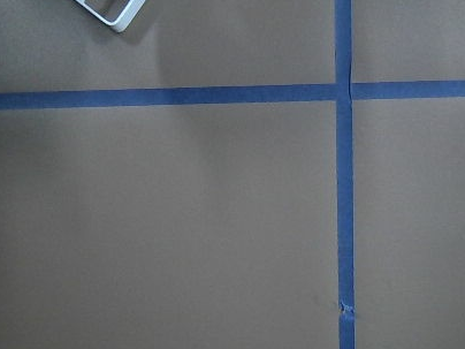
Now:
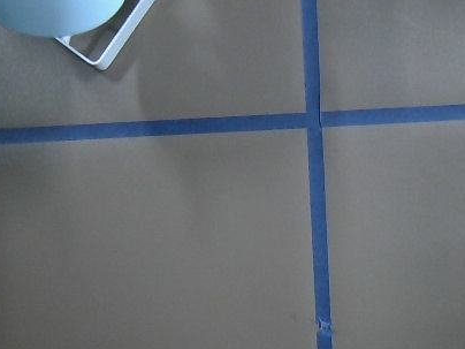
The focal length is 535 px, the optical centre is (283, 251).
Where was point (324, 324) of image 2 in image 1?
[346, 307]
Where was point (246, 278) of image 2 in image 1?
[267, 257]
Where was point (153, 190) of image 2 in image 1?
[171, 162]
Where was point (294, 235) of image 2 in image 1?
[318, 214]
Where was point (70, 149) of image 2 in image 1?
[84, 116]
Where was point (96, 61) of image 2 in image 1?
[113, 22]
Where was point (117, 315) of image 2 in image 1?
[132, 292]
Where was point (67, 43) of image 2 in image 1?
[82, 0]
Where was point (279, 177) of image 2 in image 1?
[304, 152]
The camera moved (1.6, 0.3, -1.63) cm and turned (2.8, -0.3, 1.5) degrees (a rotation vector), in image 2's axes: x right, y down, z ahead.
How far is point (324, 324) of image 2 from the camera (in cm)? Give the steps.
In image 1: (346, 307)
Lens distortion: small
Corrected for the turn = (346, 307) rotated by (-2.8, 0.3, -1.5) degrees = (351, 332)
Disparity in x = 351 - 324 = 27 px
Pixels from centre = 351 - 283 = 68 px
Depth = (focal length * move right - pixels from centre * move ahead) / disparity = (535 * 1.6 - 68 * (-1.63)) / 27 = (856 - (-110.84)) / 27 = 966.84 / 27 = 35.8 cm
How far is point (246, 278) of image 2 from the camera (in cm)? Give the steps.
In image 1: (267, 257)
Lens distortion: small
Corrected for the turn = (267, 257) rotated by (-2.8, 0.3, -1.5) degrees = (270, 284)
Disparity in x = 270 - 246 = 24 px
Pixels from centre = 270 - 283 = -13 px
Depth = (focal length * move right - pixels from centre * move ahead) / disparity = (535 * 1.6 - (-13) * (-1.63)) / 24 = (856 - 21.19) / 24 = 834.81 / 24 = 34.8 cm
